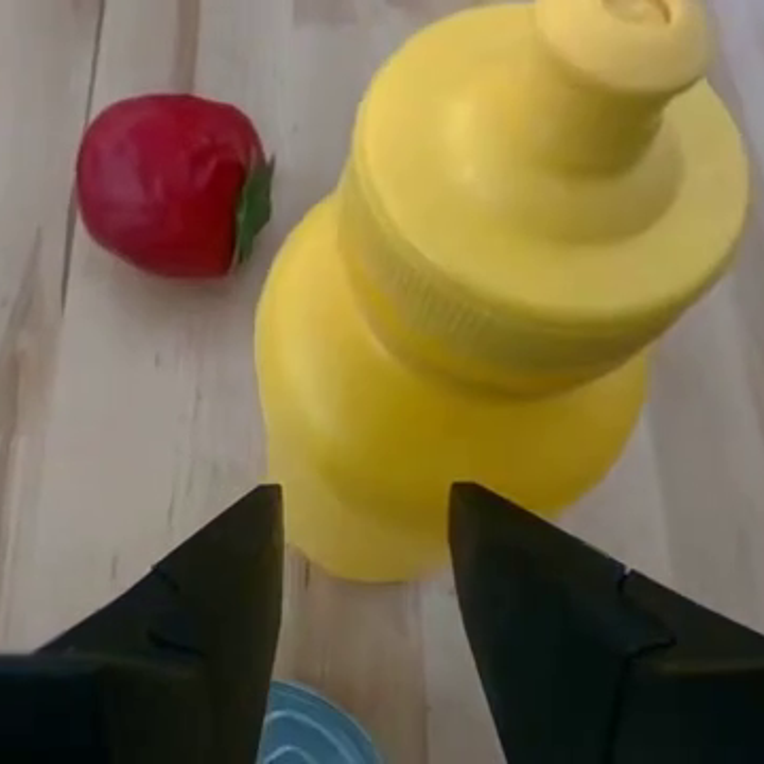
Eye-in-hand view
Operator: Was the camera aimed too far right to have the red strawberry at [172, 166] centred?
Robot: yes
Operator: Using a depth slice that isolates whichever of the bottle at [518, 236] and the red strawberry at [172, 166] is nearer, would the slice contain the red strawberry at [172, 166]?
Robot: no
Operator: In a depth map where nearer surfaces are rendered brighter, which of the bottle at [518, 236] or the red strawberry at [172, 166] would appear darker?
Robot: the red strawberry
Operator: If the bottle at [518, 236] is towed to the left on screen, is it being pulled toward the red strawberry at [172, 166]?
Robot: yes
